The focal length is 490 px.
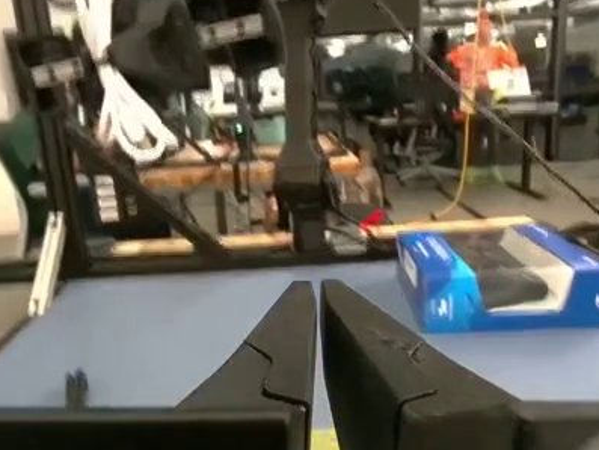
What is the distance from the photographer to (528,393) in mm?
405

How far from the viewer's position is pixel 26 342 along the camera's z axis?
55.0 centimetres

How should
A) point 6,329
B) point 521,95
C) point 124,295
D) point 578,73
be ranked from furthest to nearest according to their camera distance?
point 578,73 > point 521,95 > point 124,295 > point 6,329

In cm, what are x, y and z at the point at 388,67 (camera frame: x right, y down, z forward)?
(69.2, -123.2, 388.7)

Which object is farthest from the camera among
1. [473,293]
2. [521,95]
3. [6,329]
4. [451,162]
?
[451,162]

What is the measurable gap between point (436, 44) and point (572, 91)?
142.8cm

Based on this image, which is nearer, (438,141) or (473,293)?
(473,293)

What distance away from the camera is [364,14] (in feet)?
12.807

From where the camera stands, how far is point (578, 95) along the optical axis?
15.039 ft

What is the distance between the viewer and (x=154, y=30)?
30.6cm

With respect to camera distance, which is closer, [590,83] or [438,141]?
[438,141]

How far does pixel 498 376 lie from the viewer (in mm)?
430

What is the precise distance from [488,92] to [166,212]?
341.0cm

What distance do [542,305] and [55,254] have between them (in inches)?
23.98

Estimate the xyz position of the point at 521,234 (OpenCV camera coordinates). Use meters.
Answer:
(0.270, 0.012, 0.612)

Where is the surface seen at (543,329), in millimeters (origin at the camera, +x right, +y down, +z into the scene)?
(242, 104, 498)

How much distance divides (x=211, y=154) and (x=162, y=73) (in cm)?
157.5

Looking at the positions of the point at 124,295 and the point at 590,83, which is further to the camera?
the point at 590,83

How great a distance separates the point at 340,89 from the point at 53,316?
3606 mm

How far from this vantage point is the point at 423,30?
412.1 centimetres

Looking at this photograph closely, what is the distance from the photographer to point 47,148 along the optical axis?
67.5 cm

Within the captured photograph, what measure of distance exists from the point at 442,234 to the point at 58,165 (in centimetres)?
53.1

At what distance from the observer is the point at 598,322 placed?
0.495 m
